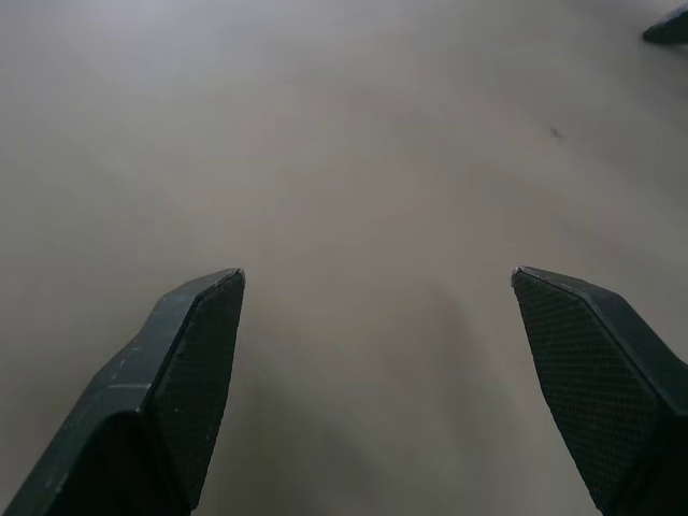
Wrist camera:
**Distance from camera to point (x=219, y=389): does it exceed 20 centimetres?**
No

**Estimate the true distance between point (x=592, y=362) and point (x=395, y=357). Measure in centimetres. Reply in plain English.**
5.0 centimetres or so.

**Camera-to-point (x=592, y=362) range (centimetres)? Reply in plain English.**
Close to 6.8 centimetres.

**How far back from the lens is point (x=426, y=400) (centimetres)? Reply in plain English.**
It's 10.4 centimetres away.

